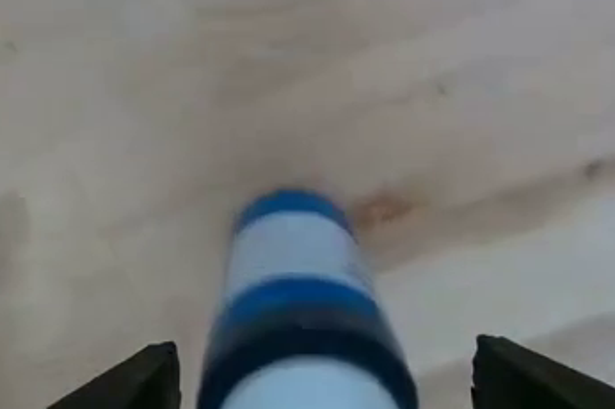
Q: Which side of the fingers is the blue food coloring bottle near <304, 383> on, and how far over in mm?
A: left: 5
